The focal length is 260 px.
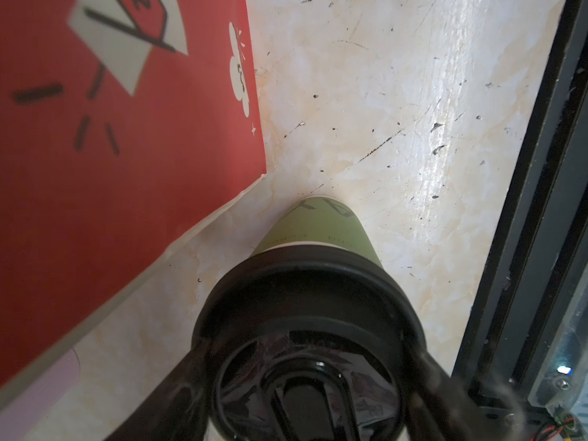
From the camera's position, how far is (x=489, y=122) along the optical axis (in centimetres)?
16.0

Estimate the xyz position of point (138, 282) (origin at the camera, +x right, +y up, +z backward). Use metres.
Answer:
(-0.038, -0.014, -0.066)

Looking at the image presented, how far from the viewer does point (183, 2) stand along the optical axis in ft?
0.235

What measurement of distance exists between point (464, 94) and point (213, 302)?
0.180 meters

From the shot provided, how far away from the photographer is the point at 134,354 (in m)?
0.281

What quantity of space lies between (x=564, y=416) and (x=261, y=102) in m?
0.347

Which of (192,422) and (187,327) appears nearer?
(192,422)

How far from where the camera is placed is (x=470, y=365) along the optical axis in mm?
237

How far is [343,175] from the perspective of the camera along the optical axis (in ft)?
0.607

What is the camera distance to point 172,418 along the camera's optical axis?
7.1 cm

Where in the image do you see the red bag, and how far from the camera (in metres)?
(88, 147), 0.047 metres

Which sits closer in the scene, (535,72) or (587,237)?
(535,72)

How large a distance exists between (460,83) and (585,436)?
28.3cm

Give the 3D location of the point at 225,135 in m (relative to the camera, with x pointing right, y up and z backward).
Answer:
(-0.028, 0.033, -0.107)

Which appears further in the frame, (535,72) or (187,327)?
(187,327)

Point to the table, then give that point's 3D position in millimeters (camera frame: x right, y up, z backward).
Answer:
(391,107), at (64, 69, -165)

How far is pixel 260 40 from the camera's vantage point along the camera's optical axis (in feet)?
0.532

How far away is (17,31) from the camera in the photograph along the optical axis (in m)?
0.035

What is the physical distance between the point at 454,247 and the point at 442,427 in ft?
0.504
